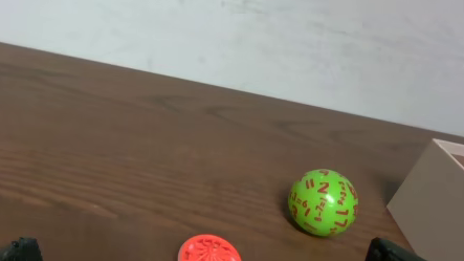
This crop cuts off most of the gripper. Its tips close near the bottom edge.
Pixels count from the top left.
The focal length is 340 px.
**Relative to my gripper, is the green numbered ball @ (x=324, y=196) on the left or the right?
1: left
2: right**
2

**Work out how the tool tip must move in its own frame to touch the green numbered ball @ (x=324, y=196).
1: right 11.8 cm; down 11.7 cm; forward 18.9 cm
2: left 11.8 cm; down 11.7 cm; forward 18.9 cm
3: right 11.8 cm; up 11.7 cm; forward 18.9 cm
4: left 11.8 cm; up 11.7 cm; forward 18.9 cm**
1

